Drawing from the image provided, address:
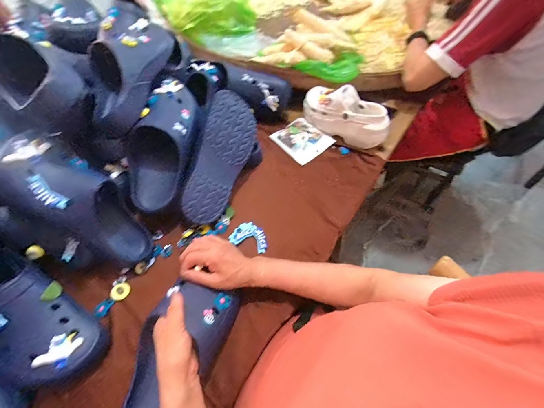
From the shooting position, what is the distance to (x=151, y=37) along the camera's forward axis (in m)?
0.539

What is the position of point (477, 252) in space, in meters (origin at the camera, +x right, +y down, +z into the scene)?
(0.931, 0.221, 1.180)

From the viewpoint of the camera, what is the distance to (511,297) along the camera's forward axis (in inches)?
8.52

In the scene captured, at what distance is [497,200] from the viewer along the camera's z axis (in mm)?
1397

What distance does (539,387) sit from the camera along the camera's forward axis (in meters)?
0.161

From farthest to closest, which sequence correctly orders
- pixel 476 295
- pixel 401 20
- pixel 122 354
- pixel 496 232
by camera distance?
pixel 496 232, pixel 401 20, pixel 122 354, pixel 476 295

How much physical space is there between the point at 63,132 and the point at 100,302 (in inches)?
12.78

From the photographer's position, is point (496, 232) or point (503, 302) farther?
point (496, 232)

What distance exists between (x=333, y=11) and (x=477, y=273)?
1.284 m

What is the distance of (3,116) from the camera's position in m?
0.449

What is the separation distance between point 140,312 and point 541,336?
0.515 m

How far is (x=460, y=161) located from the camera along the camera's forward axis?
35.70 inches

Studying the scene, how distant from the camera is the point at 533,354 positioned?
18.3cm

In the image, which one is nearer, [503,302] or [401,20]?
[503,302]

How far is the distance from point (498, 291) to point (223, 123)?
52.3 cm

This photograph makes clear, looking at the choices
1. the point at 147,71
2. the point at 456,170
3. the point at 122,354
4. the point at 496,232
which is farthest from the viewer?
the point at 496,232

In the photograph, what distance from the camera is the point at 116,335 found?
44.1 cm

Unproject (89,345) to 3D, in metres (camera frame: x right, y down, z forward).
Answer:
(-0.276, 0.214, 0.392)

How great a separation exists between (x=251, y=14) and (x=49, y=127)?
3.049ft

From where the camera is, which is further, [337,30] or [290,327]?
[337,30]

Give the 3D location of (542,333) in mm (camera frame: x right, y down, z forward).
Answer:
(193, 92, 186)

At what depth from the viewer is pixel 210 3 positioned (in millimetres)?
924

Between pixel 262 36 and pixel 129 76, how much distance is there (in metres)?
0.800
